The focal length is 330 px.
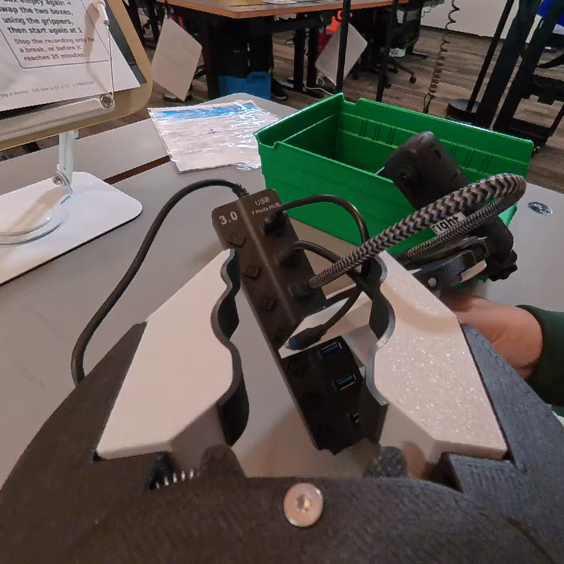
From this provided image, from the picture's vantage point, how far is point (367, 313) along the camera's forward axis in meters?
0.190

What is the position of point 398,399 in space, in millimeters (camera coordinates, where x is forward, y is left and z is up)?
(69, -25, -25)

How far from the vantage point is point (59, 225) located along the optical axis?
41.9cm

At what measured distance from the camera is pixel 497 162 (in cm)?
41.4

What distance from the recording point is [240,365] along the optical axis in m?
0.081

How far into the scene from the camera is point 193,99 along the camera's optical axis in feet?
9.413

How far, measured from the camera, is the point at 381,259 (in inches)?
4.73

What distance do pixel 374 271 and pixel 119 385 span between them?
0.090 metres

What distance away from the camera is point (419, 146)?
0.218 metres

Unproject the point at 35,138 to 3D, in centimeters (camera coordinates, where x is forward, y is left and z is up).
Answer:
(31.6, 21.8, 12.9)

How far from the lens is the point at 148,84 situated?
0.378 meters

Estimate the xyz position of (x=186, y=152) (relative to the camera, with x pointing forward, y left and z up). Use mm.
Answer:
(568, 155, 219)

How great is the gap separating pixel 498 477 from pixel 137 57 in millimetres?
453

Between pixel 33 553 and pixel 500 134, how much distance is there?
52.5cm

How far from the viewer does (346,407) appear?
0.682 feet

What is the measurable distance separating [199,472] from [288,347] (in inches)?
5.04
